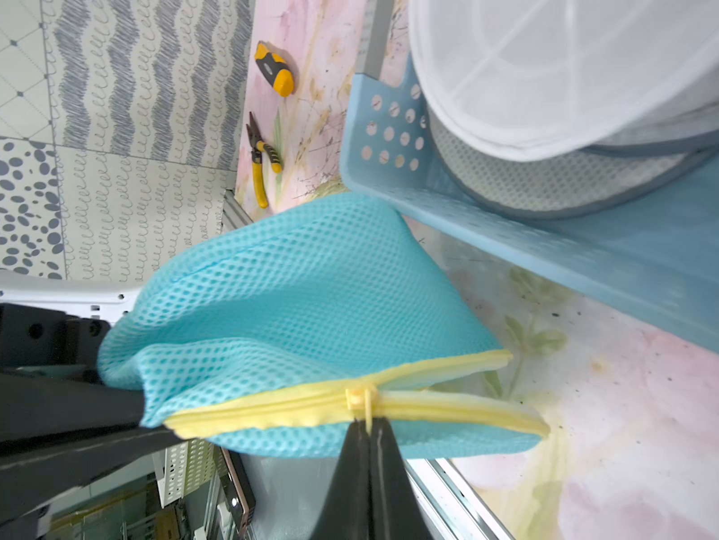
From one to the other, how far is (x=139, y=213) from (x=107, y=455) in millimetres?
605

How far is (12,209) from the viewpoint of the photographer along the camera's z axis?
0.48 m

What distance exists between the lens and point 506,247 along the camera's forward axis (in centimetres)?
12.3

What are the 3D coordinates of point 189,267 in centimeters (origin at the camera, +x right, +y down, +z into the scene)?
(-6.7, -0.1, 12.2)

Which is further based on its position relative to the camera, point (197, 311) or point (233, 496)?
point (233, 496)

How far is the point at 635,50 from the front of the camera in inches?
4.41

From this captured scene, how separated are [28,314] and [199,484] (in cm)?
77.0

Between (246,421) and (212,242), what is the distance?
0.217 ft

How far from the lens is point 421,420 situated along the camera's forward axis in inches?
3.85

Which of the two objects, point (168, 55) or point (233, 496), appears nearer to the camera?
point (168, 55)

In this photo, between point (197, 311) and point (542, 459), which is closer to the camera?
point (197, 311)

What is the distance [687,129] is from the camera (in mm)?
123

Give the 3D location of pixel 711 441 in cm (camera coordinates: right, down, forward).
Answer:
(16.6, 7.5, 14.0)

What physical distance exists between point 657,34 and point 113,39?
64.2 centimetres

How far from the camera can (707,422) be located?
140 millimetres

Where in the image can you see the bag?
(302,299)

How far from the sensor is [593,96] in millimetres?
122

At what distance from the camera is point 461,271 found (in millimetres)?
234
